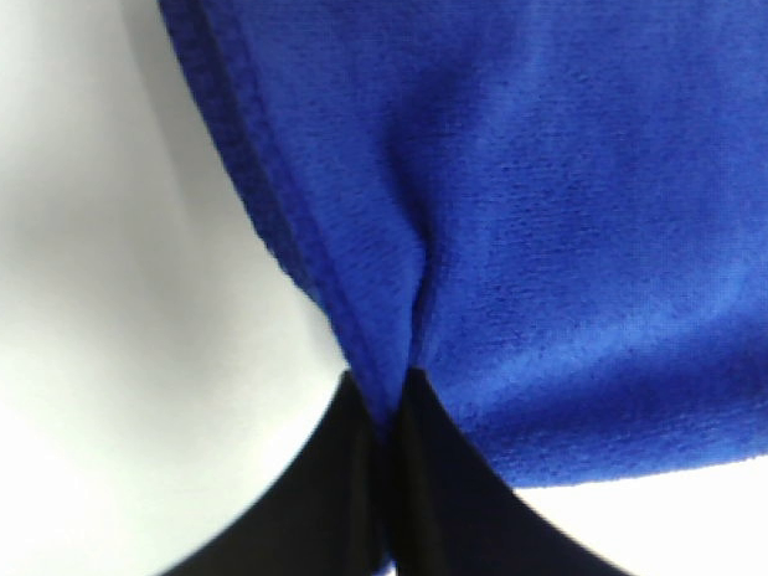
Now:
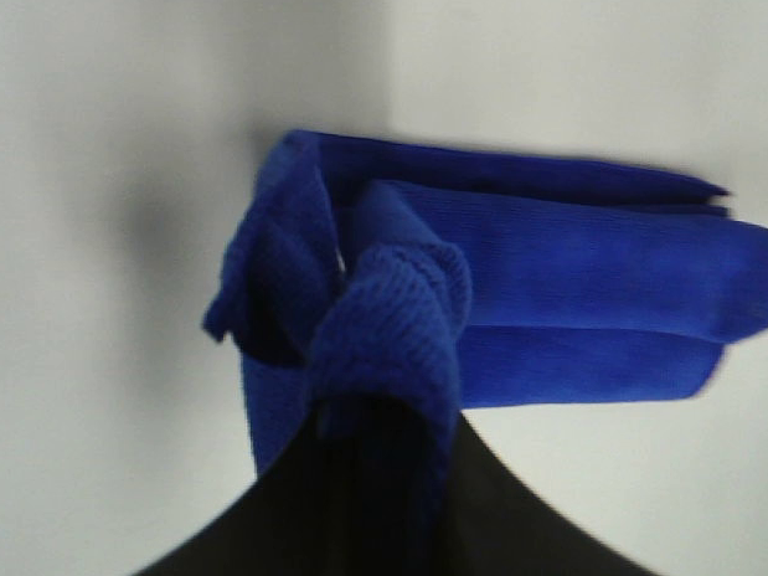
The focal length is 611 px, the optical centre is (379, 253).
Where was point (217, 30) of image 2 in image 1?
out of view
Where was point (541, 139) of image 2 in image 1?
out of view
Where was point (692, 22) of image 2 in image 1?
out of view
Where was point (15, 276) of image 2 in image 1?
[98, 167]
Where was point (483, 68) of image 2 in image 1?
out of view
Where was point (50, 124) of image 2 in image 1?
out of view
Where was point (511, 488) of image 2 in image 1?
on the gripper
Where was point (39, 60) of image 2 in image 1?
out of view
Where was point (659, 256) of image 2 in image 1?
out of view
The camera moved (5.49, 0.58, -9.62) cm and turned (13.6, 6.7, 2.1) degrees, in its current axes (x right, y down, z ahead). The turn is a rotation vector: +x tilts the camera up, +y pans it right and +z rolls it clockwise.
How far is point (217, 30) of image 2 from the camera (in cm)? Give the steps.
Match in image 1: out of view, so can't triangulate
Depth ≈ 21.5 cm
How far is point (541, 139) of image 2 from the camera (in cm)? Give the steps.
Match in image 1: out of view, so can't triangulate
Depth ≈ 26.4 cm
